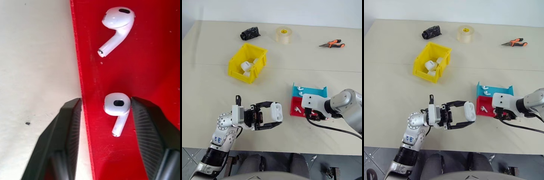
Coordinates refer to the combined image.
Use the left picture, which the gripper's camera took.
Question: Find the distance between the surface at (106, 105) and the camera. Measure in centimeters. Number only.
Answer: 10

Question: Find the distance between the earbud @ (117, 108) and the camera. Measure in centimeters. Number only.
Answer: 9

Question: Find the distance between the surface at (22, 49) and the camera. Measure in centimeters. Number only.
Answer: 11

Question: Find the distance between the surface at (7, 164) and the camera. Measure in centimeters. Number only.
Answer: 12

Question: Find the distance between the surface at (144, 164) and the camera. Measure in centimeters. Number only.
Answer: 8

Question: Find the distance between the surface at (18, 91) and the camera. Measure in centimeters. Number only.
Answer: 12

